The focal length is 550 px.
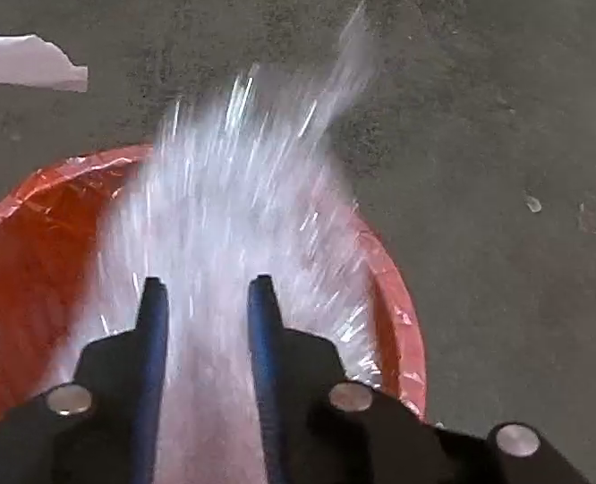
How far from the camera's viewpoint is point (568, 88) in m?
0.762

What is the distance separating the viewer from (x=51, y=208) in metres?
0.315

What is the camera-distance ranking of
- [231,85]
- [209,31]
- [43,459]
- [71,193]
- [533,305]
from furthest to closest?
1. [209,31]
2. [231,85]
3. [533,305]
4. [71,193]
5. [43,459]

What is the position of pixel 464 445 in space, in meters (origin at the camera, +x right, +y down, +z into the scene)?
(0.027, 0.033, 0.081)

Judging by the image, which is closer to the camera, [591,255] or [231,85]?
[591,255]

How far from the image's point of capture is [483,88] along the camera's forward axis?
2.470 feet

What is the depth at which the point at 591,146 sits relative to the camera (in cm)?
70.0

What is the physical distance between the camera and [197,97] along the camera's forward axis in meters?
0.728

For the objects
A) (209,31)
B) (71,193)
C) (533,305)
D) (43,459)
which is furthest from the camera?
(209,31)

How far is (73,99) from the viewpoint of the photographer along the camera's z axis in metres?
0.721

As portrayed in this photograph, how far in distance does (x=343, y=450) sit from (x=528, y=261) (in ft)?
1.932

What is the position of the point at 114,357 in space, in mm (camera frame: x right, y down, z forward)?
(-32, 21, 93)

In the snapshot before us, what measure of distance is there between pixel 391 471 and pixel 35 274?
31.7 centimetres

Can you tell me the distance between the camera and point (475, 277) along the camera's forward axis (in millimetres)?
593

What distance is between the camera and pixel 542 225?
632mm

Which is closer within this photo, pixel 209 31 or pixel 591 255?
pixel 591 255

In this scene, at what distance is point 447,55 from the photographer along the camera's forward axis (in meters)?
0.790

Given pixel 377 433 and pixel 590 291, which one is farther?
pixel 590 291

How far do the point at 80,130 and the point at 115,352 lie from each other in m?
0.673

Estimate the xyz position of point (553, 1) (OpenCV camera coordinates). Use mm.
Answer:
(501, -425, 888)

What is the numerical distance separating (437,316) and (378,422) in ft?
1.680

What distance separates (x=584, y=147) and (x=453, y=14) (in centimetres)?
32.3

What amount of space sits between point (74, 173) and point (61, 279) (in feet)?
0.261
